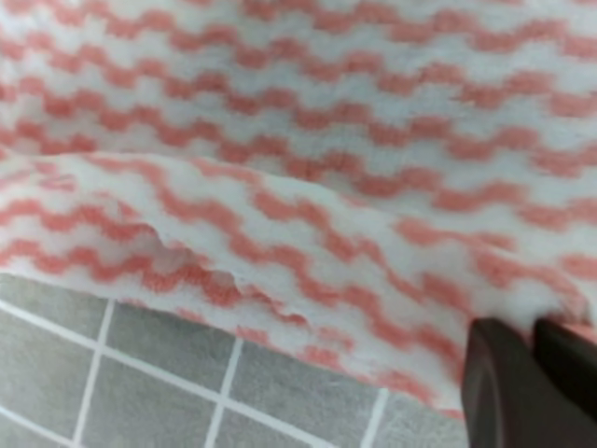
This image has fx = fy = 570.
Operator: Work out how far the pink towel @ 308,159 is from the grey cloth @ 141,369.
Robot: 0.097 metres
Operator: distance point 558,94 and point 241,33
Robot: 0.087 metres
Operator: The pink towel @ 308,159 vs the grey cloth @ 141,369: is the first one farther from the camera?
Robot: no
